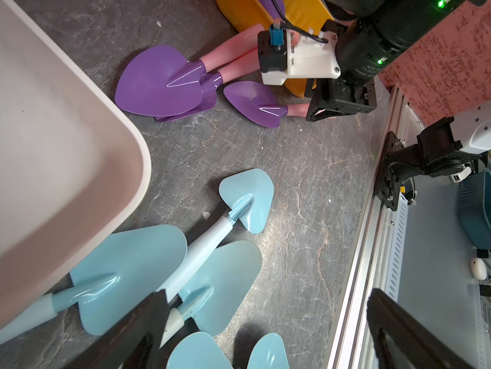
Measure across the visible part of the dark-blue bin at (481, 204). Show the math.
True size ≈ 22.8 cm
Edges: (478, 173), (486, 249)
Size in the image = √((486 − 478)² + (249 − 173)²) = 76 px
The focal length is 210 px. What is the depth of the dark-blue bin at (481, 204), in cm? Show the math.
Depth = focal length × true size ÷ size in the image = 210 × 22.8 ÷ 76 = 63.0 cm
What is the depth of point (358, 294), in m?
0.34
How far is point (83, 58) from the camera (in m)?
0.21
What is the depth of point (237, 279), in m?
0.23
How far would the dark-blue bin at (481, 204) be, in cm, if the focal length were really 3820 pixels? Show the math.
Depth = focal length × true size ÷ size in the image = 3820 × 22.8 ÷ 76 = 1146.0 cm
